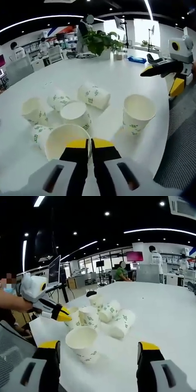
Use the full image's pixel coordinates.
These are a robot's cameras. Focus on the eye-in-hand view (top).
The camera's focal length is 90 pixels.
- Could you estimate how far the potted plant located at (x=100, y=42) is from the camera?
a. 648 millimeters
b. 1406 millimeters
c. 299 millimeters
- a
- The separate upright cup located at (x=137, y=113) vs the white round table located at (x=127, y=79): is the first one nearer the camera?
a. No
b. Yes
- b
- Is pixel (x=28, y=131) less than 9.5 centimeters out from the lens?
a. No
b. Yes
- a
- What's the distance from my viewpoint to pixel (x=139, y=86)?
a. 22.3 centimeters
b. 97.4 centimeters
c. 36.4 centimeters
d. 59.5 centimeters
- c
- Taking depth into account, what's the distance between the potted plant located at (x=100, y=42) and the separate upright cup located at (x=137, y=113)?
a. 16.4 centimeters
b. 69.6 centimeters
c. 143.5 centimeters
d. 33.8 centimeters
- b
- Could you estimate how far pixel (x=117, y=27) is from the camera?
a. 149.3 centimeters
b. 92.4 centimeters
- a
